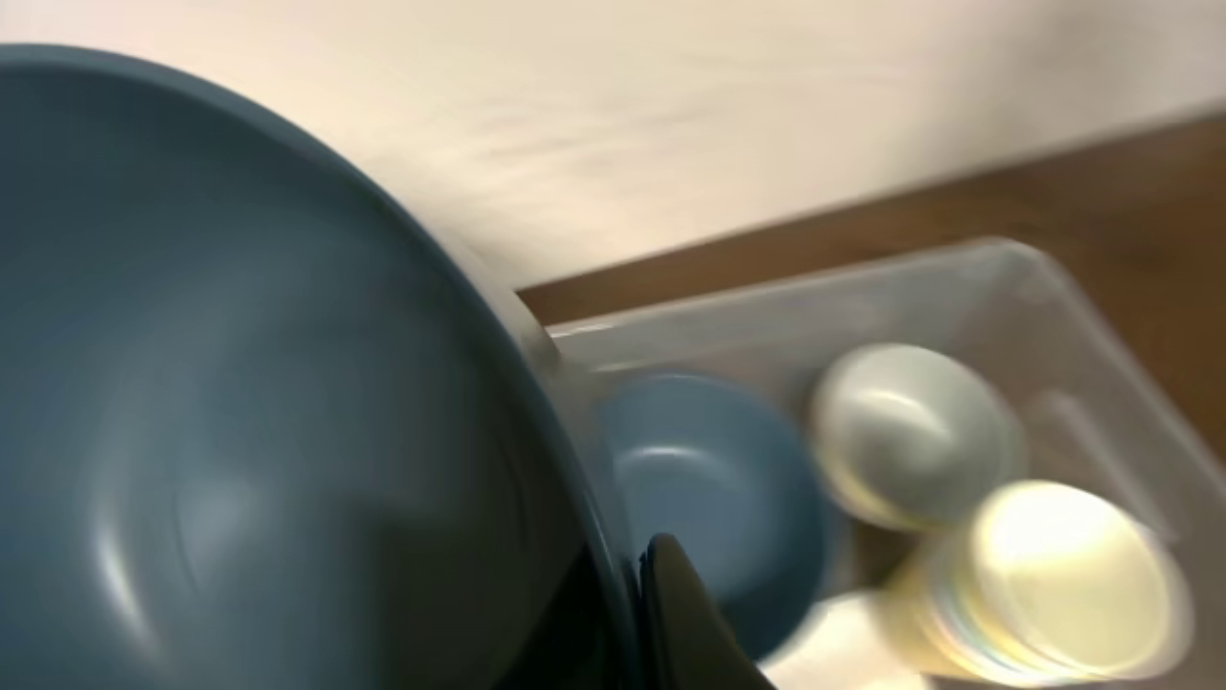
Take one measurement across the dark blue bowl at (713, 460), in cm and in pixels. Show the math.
Actual size ≈ 15.1 cm
Edge pixels: (617, 392), (821, 589)
Size in pixels = √((821 − 617)² + (589 − 392)²) = 284 px
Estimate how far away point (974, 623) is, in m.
0.27
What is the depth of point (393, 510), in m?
0.14
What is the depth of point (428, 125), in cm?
36.4
